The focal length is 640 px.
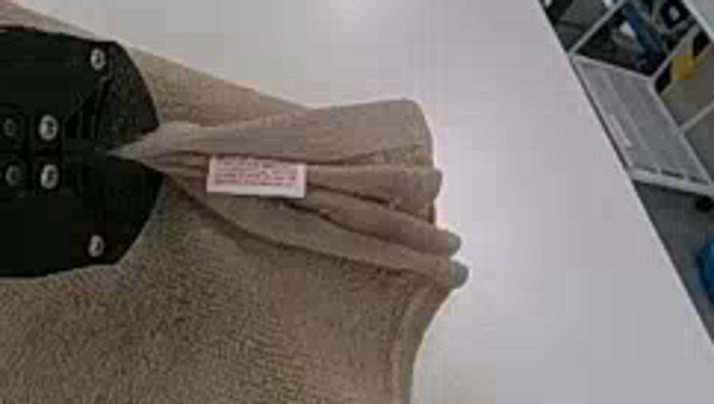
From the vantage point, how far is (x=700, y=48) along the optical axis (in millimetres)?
2180

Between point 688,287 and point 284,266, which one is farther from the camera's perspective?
point 688,287

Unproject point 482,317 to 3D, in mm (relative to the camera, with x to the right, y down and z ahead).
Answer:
(56, 50, 287)

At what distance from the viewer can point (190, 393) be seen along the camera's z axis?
8.31 inches

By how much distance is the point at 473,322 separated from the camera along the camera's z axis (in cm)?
28.2

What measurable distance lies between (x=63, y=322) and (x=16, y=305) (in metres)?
0.015

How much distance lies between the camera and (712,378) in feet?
1.061

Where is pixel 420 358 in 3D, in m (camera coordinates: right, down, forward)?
(0.025, 0.062, 0.260)

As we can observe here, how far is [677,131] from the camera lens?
2.145 m

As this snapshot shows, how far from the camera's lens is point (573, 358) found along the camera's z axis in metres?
0.294

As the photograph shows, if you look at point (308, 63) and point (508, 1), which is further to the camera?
point (508, 1)

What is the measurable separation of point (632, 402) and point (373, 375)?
13.3 centimetres

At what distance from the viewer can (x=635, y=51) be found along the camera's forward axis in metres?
2.569

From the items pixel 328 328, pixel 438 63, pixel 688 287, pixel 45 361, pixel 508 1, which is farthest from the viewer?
pixel 688 287

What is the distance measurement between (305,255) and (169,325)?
0.185 ft

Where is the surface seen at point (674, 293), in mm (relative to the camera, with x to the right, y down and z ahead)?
(175, 50, 353)

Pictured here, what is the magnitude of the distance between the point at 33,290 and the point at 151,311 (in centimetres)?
3.7

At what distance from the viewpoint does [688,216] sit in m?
1.987

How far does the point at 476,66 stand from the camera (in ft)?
1.367

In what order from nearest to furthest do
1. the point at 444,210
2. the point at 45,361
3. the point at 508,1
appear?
the point at 45,361 < the point at 444,210 < the point at 508,1

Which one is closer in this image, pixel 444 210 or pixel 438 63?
pixel 444 210

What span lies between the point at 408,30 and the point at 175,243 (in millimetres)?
237

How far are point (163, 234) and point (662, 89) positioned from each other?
96.02 inches
